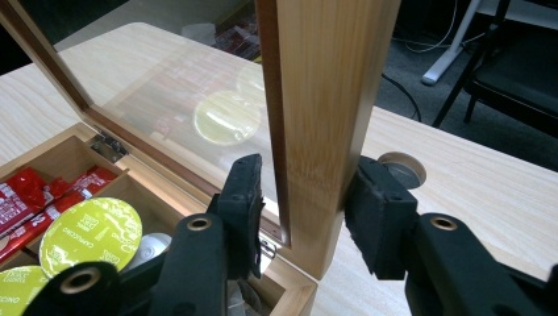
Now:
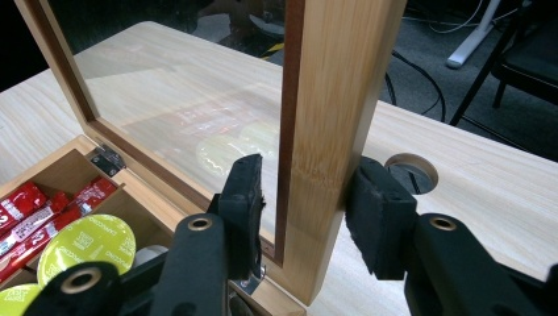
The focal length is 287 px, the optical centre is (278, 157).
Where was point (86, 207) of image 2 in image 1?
[86, 192]
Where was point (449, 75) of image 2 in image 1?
[424, 91]
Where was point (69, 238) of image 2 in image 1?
[72, 220]
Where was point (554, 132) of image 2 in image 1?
[518, 146]
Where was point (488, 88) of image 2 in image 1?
[459, 105]
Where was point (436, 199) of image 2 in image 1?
[425, 193]
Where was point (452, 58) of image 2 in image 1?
[426, 75]
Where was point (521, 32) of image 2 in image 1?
[489, 52]
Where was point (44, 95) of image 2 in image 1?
[28, 88]
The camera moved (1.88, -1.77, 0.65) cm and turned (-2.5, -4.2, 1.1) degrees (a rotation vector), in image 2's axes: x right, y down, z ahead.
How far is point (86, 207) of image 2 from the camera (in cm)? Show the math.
In image 1: (86, 192)
Lens distortion: small
Without the rotation = (86, 192) rotated by (2.5, 4.2, -1.1) degrees = (116, 181)
Parallax in x = 116 - 86 = 30 px
Pixels from centre = 116 - 278 = -162 px
Depth = (focal length × move right - pixels from centre × move ahead) / parallax = (287 × 1.88 - (-162) × 0.65) / 30 = (539.56 - (-105.3)) / 30 = 644.86 / 30 = 21.5 cm
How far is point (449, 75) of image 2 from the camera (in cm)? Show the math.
In image 1: (424, 91)
Lens distortion: small
Without the rotation = (424, 91) rotated by (2.5, 4.2, -1.1) degrees = (452, 71)
Parallax in y = 71 - 75 = -4 px, too small to triangulate
Estimated depth ≈ 137.0 cm
